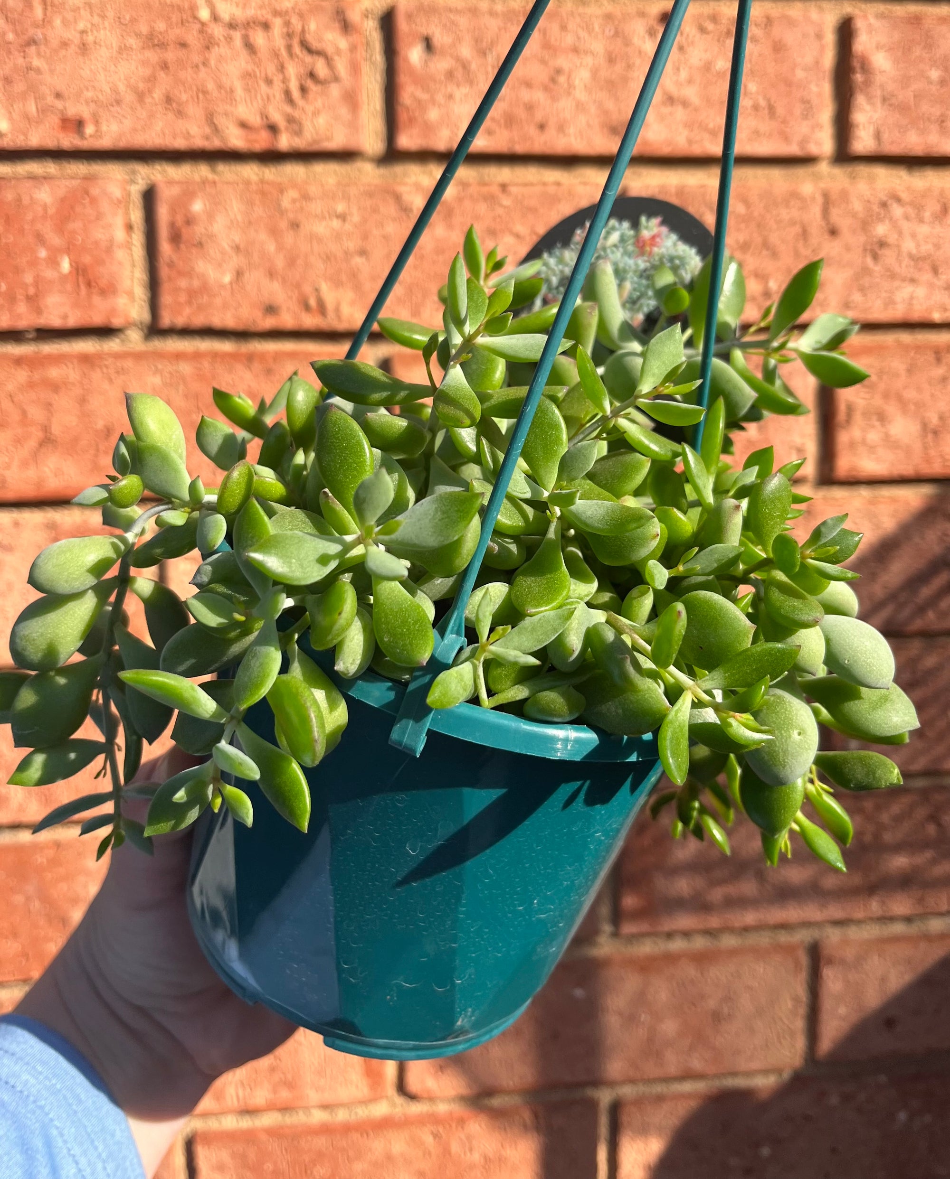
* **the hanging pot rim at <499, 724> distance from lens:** 39.8 cm
